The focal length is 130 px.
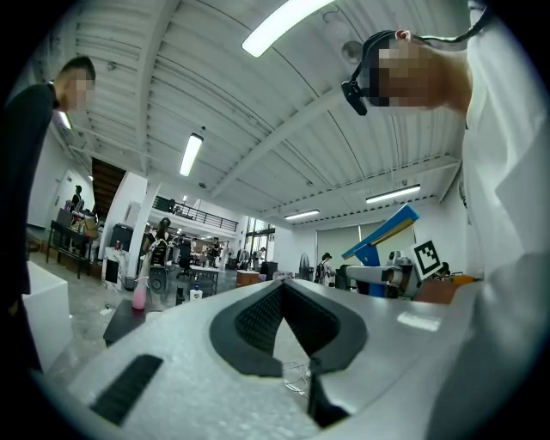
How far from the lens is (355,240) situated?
416.0 cm

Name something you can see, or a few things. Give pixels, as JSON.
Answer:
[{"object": "squeegee", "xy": [381, 237]}]

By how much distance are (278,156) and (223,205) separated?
262.8 centimetres

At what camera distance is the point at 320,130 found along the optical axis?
157.4cm

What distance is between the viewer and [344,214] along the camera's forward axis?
14.425 ft

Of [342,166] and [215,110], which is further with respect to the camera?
[342,166]

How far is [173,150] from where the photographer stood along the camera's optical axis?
2027mm

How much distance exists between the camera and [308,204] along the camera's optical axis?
11.643 feet

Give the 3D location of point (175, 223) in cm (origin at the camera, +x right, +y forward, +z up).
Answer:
(-667.9, 729.6, -26.6)

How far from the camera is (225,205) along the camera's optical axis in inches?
159.19

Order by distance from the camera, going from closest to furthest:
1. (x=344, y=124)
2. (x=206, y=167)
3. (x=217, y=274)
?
(x=344, y=124), (x=206, y=167), (x=217, y=274)

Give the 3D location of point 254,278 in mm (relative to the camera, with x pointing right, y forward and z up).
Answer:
(-681, 3755, -1820)

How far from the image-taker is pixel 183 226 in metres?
7.263

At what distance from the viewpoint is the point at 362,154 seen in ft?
6.015

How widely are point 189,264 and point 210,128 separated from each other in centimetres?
377.0

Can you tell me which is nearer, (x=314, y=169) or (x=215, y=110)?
(x=215, y=110)

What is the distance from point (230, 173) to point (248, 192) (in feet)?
3.111

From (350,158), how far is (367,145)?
1.224ft
